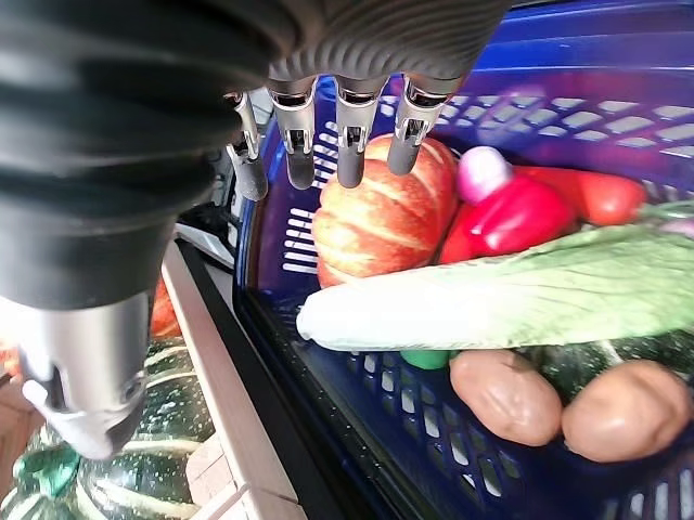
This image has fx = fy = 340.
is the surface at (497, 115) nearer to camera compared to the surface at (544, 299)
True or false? false
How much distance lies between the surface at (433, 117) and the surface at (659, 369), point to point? approximately 235 millimetres
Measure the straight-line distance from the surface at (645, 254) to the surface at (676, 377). approximately 84 millimetres
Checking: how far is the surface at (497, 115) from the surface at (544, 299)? approximately 153 millimetres
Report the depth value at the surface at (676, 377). approximately 222 millimetres
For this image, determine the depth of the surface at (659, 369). approximately 226 millimetres
